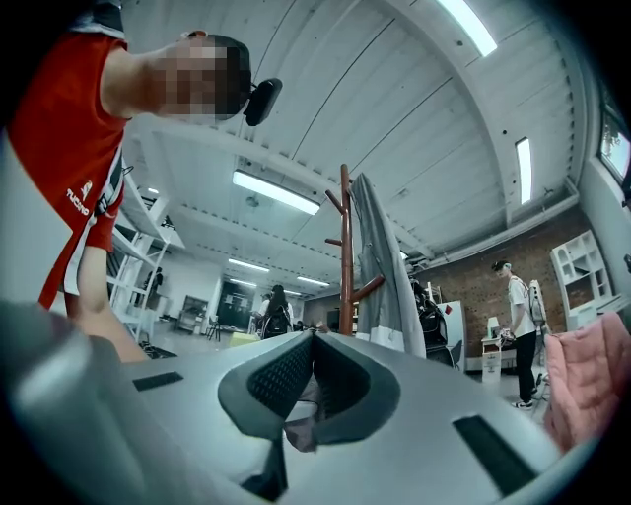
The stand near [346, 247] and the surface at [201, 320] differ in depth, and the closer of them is the stand near [346, 247].
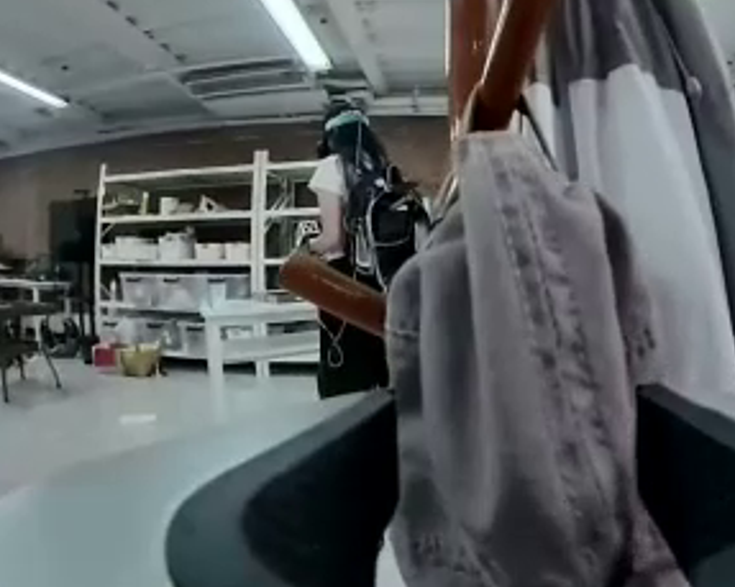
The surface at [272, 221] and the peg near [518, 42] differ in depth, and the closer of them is the peg near [518, 42].
